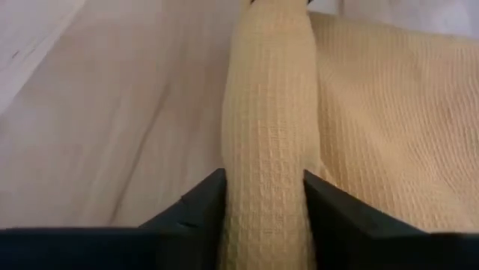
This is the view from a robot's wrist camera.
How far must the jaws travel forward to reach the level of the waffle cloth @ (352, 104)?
Around 5.8 cm forward.
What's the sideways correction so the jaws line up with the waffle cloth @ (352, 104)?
From here, 6.2 cm to the right.
